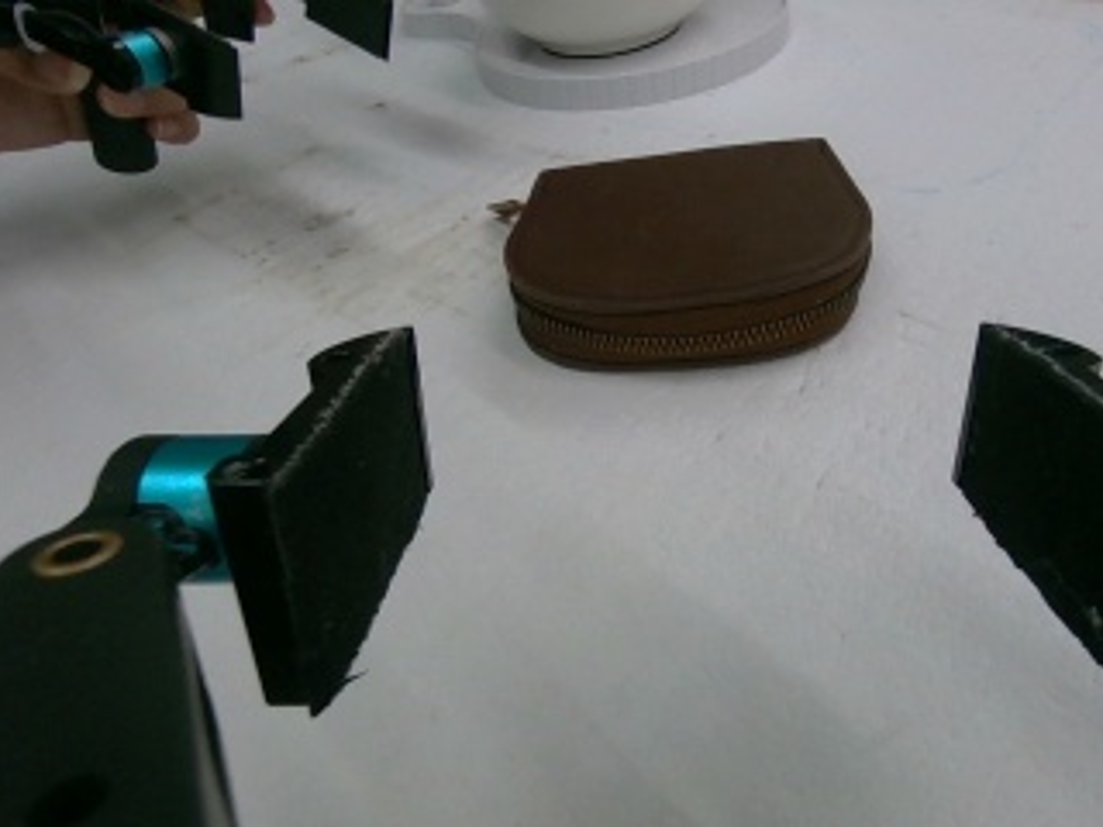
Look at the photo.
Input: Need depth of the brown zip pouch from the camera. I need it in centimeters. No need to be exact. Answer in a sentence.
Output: The depth of the brown zip pouch is 20 centimeters.
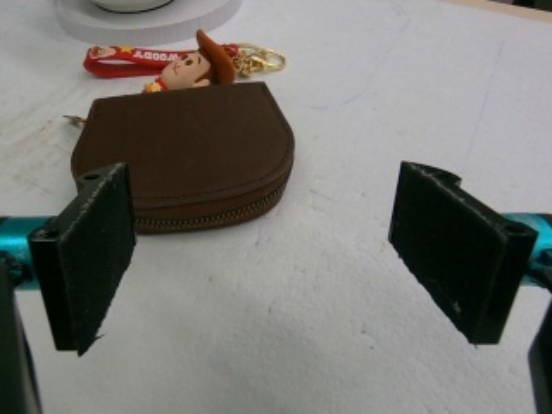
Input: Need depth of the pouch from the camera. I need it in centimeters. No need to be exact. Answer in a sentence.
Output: The depth of the pouch is 18 centimeters.
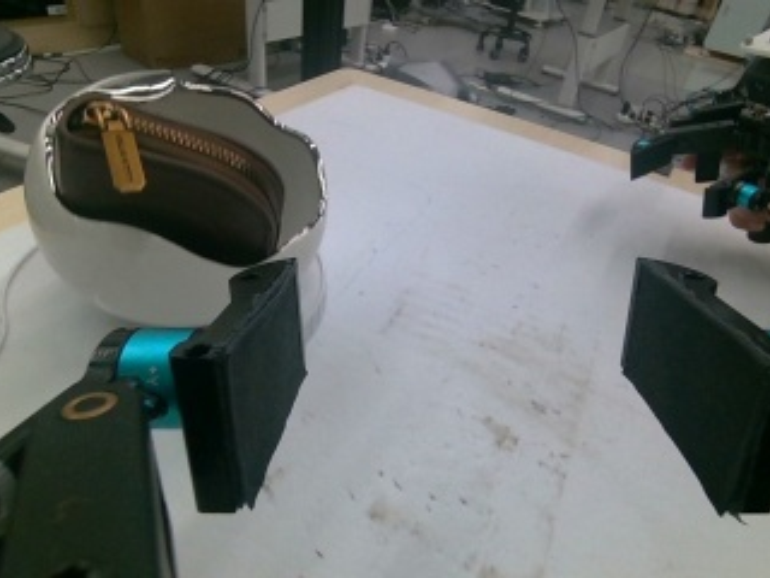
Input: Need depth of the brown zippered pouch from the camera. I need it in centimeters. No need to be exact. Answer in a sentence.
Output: The depth of the brown zippered pouch is 19 centimeters.
